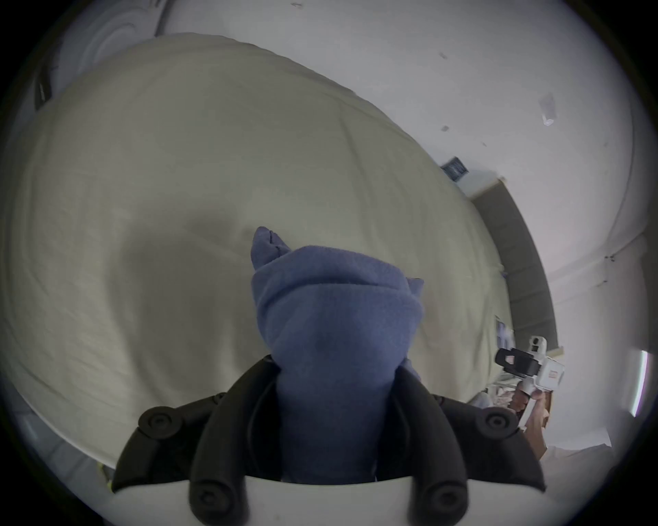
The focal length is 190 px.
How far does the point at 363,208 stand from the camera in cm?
30.3

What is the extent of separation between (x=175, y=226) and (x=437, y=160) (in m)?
1.357

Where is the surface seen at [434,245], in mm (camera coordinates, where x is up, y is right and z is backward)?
(43, 246, -415)

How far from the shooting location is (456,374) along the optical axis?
12.29 inches

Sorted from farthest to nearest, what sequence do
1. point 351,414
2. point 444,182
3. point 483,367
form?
1. point 444,182
2. point 483,367
3. point 351,414

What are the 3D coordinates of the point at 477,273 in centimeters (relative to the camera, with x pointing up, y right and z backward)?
(-3.7, 54.9, -58.5)

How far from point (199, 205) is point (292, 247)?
111mm

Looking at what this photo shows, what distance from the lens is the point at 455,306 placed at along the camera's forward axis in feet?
1.275

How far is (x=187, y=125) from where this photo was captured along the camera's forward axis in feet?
0.578

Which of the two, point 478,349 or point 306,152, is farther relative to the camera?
point 478,349

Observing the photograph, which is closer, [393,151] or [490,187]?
[393,151]

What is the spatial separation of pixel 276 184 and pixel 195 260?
13.5cm

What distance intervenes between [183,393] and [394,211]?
409mm

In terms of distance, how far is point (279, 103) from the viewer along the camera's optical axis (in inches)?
11.77

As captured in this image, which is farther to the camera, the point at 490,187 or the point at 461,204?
the point at 490,187

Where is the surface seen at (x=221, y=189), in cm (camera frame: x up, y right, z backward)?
(8.2, -11.8, -18.3)

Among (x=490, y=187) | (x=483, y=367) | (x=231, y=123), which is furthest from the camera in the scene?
(x=490, y=187)

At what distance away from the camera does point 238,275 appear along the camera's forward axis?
16.7cm

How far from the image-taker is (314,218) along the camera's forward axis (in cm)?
24.1

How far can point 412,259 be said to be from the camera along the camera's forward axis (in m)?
0.335

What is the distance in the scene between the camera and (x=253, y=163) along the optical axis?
218mm

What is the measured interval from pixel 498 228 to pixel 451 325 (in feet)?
3.536

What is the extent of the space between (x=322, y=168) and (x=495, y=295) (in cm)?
90.5
